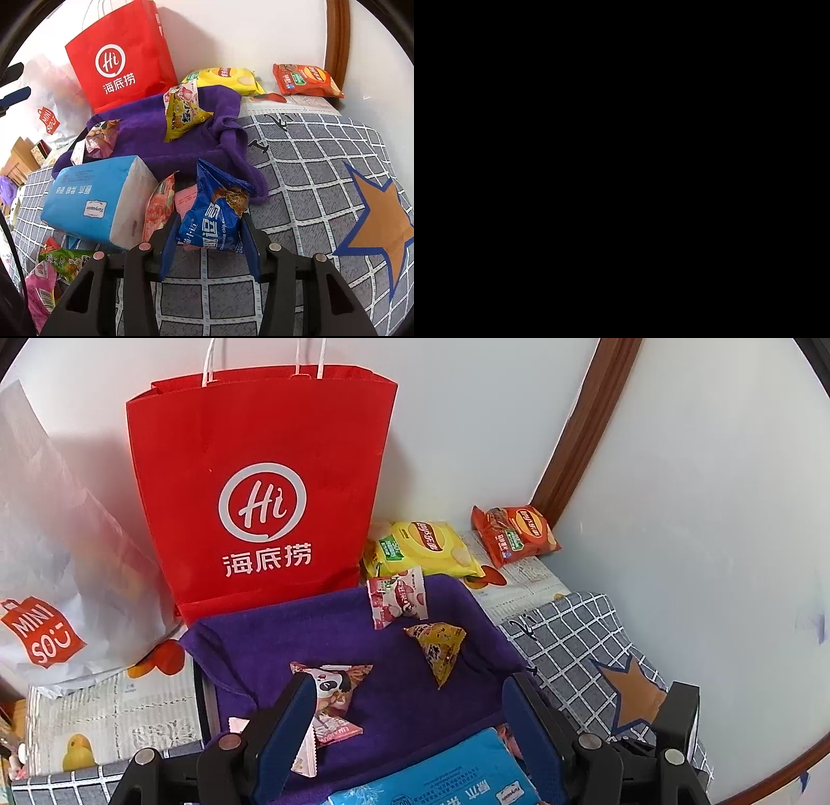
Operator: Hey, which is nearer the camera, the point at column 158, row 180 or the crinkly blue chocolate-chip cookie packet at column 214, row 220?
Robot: The crinkly blue chocolate-chip cookie packet at column 214, row 220 is closest.
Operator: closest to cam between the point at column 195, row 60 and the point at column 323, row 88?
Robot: The point at column 323, row 88, by the look of it.
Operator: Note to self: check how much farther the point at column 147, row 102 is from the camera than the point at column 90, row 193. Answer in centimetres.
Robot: The point at column 147, row 102 is farther by 18.8 cm.
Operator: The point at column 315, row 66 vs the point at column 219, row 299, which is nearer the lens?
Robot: It looks like the point at column 219, row 299 is nearer.
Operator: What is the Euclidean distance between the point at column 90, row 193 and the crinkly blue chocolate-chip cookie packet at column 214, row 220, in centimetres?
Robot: Around 11.1 cm, point to point.
